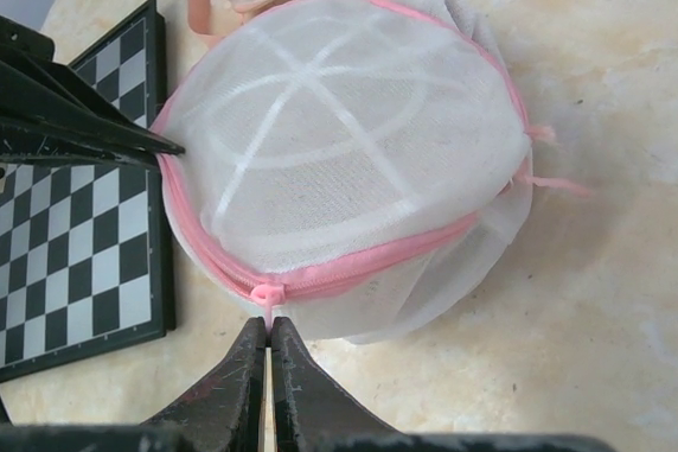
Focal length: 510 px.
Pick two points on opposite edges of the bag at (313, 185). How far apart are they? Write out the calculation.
Actual size ≈ 13.3 cm
Edges: (191, 257), (506, 74)
Size in the image = √((506 − 191)² + (257 − 74)²) = 364 px
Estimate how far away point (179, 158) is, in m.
0.22
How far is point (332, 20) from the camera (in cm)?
21.1
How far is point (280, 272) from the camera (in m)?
0.16
